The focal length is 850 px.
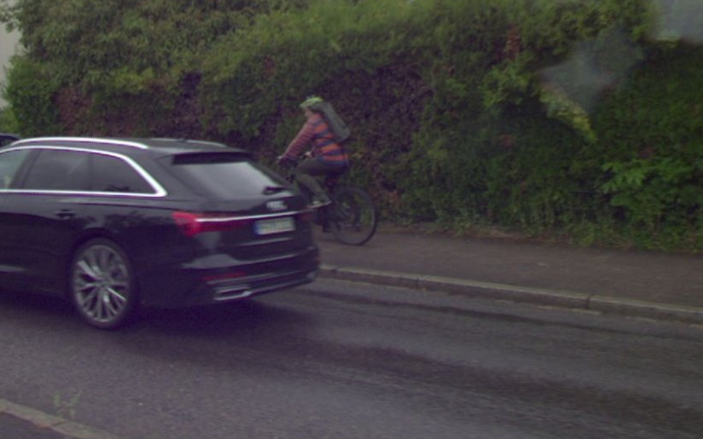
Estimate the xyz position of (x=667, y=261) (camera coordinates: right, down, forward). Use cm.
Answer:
(309, 37, 925)

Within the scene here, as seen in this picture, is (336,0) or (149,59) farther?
(336,0)

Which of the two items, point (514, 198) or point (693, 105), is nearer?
point (693, 105)

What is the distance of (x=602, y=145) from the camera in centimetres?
1032

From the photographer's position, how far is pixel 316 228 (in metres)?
5.77

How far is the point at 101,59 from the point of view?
13.8 m

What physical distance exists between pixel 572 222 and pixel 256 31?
535 centimetres

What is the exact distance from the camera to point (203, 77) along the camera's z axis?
42.4 ft

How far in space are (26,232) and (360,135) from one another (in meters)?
4.68

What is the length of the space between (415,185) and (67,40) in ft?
25.3

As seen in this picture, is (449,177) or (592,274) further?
(449,177)

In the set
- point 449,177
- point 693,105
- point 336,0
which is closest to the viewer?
point 693,105

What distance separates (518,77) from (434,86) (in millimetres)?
1204

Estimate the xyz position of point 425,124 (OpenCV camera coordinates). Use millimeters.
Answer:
(972, -1248, 11750)

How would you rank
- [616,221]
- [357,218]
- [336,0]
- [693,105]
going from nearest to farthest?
1. [357,218]
2. [693,105]
3. [616,221]
4. [336,0]

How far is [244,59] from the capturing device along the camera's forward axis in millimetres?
12368

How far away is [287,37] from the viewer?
1203 cm

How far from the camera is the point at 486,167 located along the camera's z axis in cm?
1106

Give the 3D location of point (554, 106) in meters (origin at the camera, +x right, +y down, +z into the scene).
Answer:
(2.25, -1.25, 10.09)

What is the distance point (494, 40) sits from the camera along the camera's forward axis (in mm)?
10660

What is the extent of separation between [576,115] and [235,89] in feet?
16.4

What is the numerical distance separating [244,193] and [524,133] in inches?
228

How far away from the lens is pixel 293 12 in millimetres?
13038
